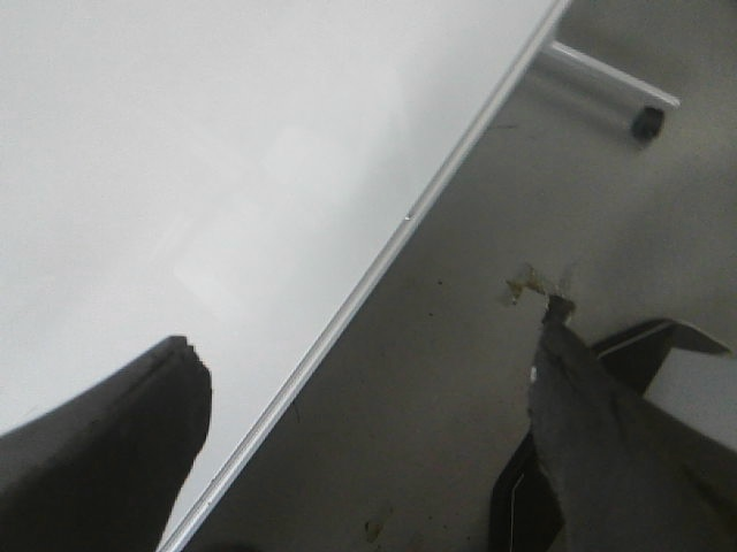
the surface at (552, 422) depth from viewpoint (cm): 10.5
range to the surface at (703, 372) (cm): 75.1
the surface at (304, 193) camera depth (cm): 40.5
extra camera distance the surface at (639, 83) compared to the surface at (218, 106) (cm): 73.9
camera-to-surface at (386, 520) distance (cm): 100.7
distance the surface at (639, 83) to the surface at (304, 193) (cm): 92.1
